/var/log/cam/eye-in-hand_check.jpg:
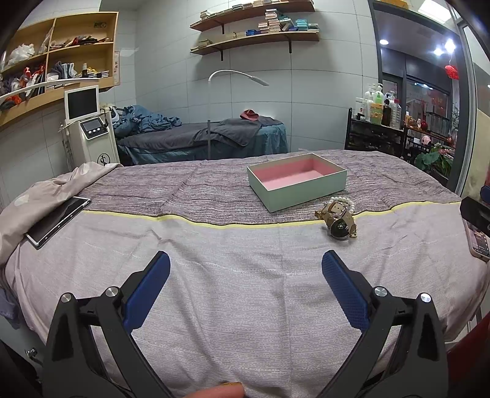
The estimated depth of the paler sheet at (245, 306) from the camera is 7.4 inches.
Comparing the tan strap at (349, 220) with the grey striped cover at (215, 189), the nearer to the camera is the tan strap.
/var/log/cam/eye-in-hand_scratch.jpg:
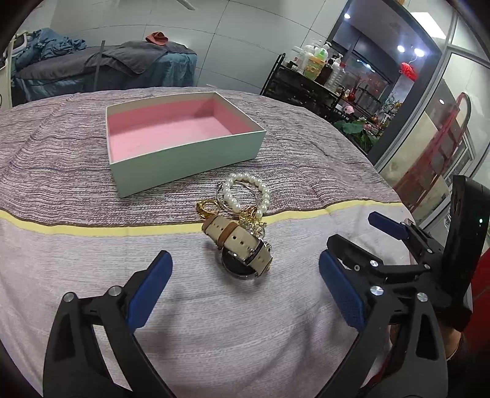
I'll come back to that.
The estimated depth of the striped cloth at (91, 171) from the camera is 7.1 inches.
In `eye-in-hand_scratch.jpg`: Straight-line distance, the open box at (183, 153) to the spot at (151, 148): 3.4 inches.
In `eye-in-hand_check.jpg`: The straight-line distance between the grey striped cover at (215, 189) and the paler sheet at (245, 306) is 12.6 inches.
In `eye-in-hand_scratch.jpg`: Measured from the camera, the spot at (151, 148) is 9.3 inches away.
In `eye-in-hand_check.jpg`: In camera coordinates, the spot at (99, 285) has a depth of 7.6 inches.
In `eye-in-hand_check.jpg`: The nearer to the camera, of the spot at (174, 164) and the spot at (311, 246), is the spot at (311, 246).
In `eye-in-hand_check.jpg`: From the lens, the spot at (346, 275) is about 3.1 inches away.
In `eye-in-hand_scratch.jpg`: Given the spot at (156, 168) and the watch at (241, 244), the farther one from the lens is the spot at (156, 168).
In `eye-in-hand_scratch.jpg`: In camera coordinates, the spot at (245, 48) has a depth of 39.6 inches.
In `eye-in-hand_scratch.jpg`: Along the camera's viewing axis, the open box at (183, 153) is 7.3 inches out.
